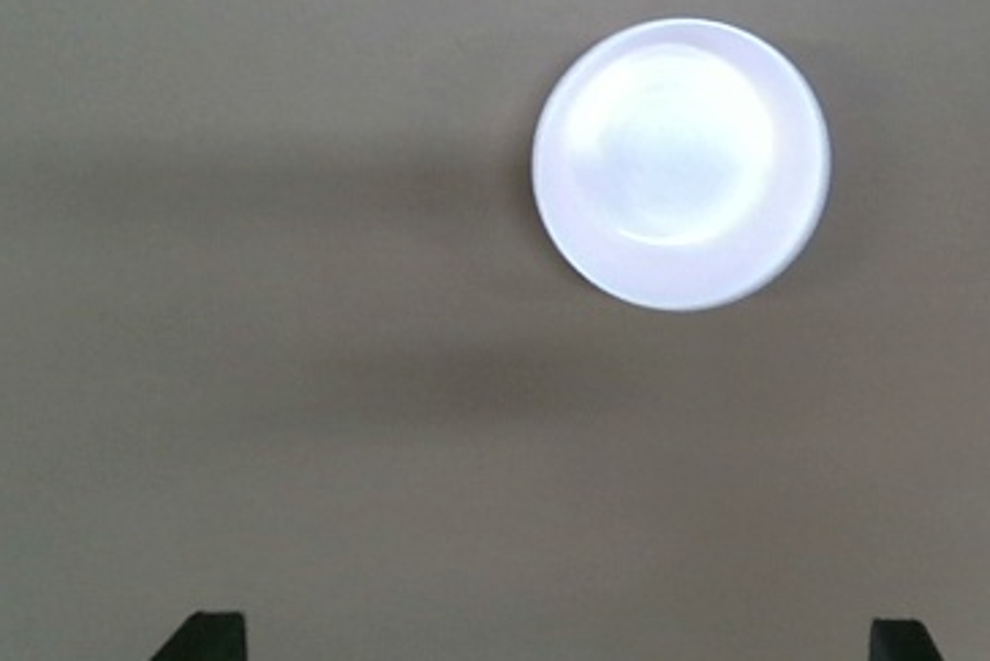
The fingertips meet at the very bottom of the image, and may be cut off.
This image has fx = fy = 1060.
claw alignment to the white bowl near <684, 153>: Right: 3.4 centimetres, then up: 7.4 centimetres
